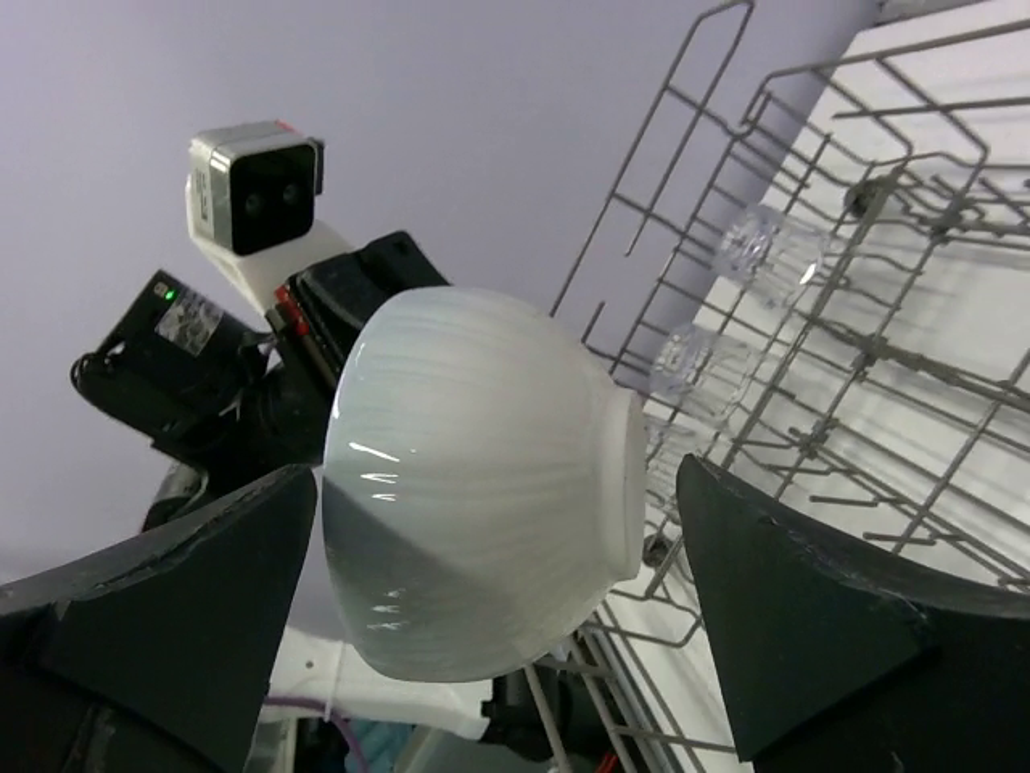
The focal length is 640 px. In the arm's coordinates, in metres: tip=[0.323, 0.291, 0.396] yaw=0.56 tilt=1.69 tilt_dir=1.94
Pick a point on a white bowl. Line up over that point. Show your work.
White bowl: at (485, 479)
Going straight down, the gripper lands at: (568, 506)
Gap right in the picture ≈ -0.002 m
Gap up in the picture ≈ -0.003 m
Picture right, in the arm's axes = (cos(yaw), sin(yaw)) = (cos(0.56), sin(0.56)) = (0.847, 0.531)
Picture up, in the arm's axes = (-sin(yaw), cos(yaw)) = (-0.531, 0.847)
Move = gap right · picture right + gap up · picture up = -0.002 · (0.847, 0.531) + (-0.003) · (-0.531, 0.847) = (0.000, -0.004) m
Target = tip + move = (0.323, 0.291) + (0.000, -0.004) = (0.323, 0.287) m
Distance to move = √(0.000² + (-0.004)²) = 0.004 m
Lined up before the move (within 0.02 m)? 0.004 < 0.02, so yes
